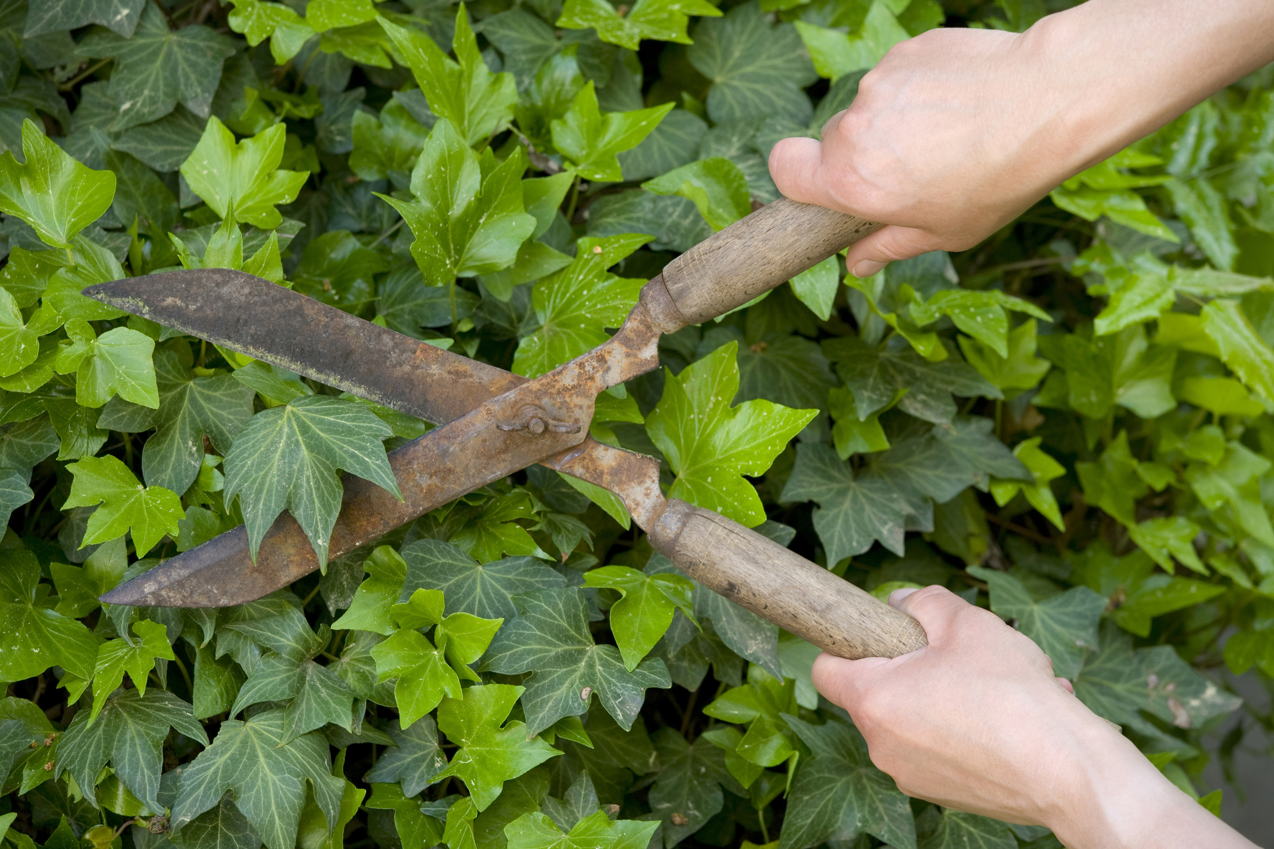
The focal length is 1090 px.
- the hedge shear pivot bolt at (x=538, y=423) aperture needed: 1.4 centimeters
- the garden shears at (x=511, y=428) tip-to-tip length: 44.9 centimeters
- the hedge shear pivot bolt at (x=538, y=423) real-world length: 4.1 centimeters
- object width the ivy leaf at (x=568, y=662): 8.3 centimeters
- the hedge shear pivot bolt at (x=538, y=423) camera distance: 55.2 centimeters
